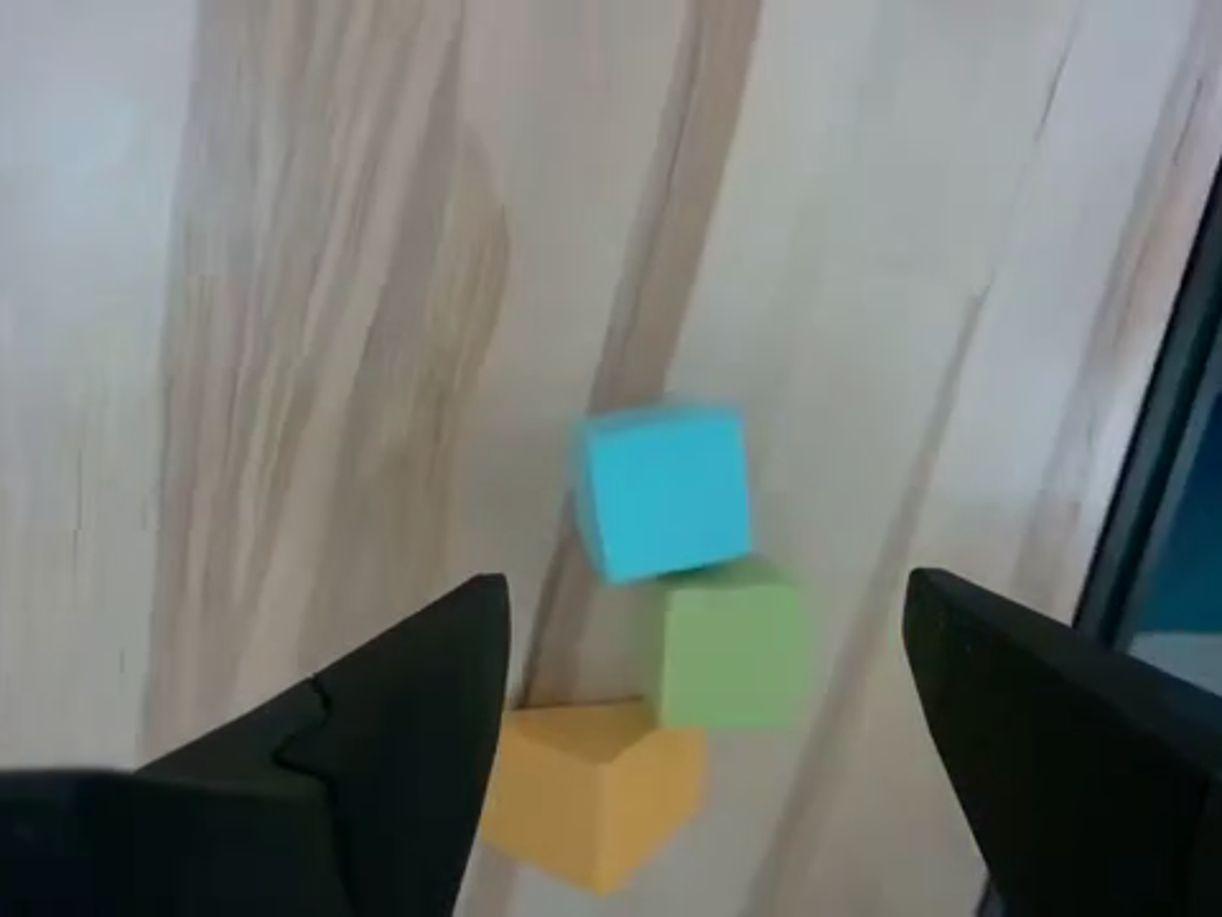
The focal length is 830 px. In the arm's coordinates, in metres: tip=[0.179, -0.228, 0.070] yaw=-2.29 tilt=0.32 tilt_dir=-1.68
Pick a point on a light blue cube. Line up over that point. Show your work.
Light blue cube: at (663, 492)
Going straight down, the gripper lands at: (622, 530)
Gap right in the picture ≈ 0.008 m
Gap up in the picture ≈ 0.006 m
Picture right, in the arm's axes = (cos(yaw), sin(yaw)) = (cos(-2.29), sin(-2.29)) = (-0.659, -0.752)
Picture up, in the arm's axes = (-sin(yaw), cos(yaw)) = (0.752, -0.659)
Move = gap right * picture right + gap up * picture up = 0.008 * (-0.659, -0.752) + 0.006 * (0.752, -0.659) = (-0.001, -0.010) m
Goal = tip + move = (0.179, -0.228) + (-0.001, -0.010) = (0.178, -0.238) m
Distance to move = sqrt((-0.001)^2 + (-0.010)^2) = 0.010 m
Already lined up (within 0.02 m)? 0.010 < 0.02, so yes
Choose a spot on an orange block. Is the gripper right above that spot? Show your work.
Orange block: at (591, 790)
Going straight down, the gripper lands at: (622, 530)
Gap right in the picture ≈ -0.006 m
Gap up in the picture ≈ -0.056 m
Picture right, in the arm's axes = (cos(yaw), sin(yaw)) = (cos(-2.29), sin(-2.29)) = (-0.659, -0.752)
Picture up, in the arm's axes = (-sin(yaw), cos(yaw)) = (0.752, -0.659)
Move = gap right * picture right + gap up * picture up = -0.006 * (-0.659, -0.752) + (-0.056) * (0.752, -0.659) = (-0.038, 0.041) m
Goal = tip + move = (0.179, -0.228) + (-0.038, 0.041) = (0.141, -0.187) m
Distance to move = sqrt((-0.038)^2 + 0.041^2) = 0.056 m
Lined up (within 0.02 m)? 0.056 >= 0.02, so no
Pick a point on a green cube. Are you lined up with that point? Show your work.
Green cube: at (731, 648)
Going straight down, the gripper lands at: (622, 530)
Gap right in the picture ≈ 0.021 m
Gap up in the picture ≈ -0.025 m
Picture right, in the arm's axes = (cos(yaw), sin(yaw)) = (cos(-2.29), sin(-2.29)) = (-0.659, -0.752)
Picture up, in the arm's axes = (-sin(yaw), cos(yaw)) = (0.752, -0.659)
Move = gap right * picture right + gap up * picture up = 0.021 * (-0.659, -0.752) + (-0.025) * (0.752, -0.659) = (-0.033, 0.001) m
Goal = tip + move = (0.179, -0.228) + (-0.033, 0.001) = (0.146, -0.227) m
Distance to move = sqrt((-0.033)^2 + 0.001^2) = 0.033 m
Lined up (within 0.02 m)? 0.033 >= 0.02, so no
